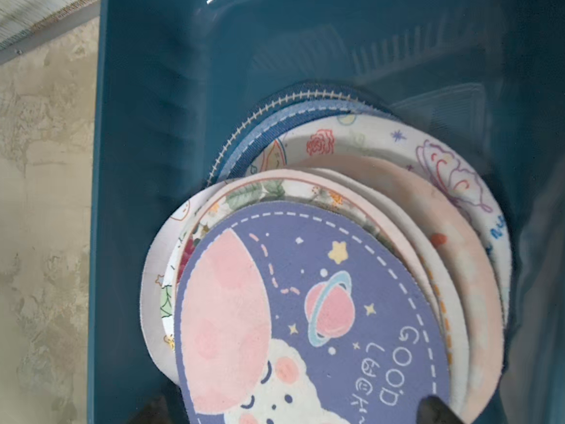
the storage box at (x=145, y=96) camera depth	0.243 meters
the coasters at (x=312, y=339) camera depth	0.177 meters
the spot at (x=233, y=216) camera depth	0.203 meters
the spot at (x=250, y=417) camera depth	0.196 meters
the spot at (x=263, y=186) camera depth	0.198 meters
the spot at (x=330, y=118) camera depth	0.209 meters
